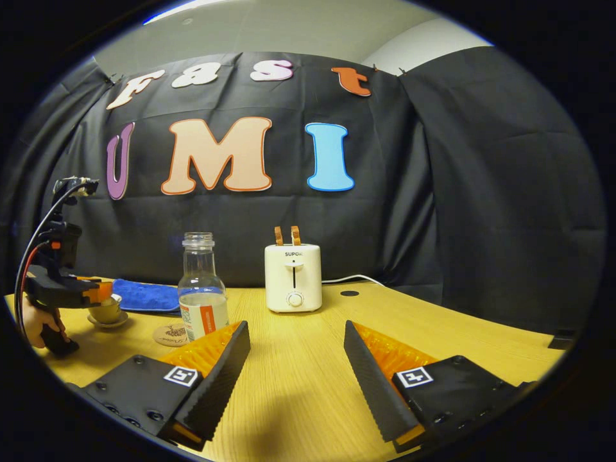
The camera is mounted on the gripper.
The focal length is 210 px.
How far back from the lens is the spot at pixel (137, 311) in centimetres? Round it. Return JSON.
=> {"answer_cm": 31}
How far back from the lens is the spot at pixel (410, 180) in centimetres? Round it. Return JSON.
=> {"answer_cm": 71}
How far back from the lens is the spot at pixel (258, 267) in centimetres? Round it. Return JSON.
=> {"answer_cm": 64}
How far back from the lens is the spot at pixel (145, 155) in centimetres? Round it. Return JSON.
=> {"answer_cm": 52}
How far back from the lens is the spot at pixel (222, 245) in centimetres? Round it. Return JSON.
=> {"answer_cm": 61}
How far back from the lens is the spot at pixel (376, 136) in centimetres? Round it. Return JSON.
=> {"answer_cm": 72}
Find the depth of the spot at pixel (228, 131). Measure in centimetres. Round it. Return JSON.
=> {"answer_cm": 59}
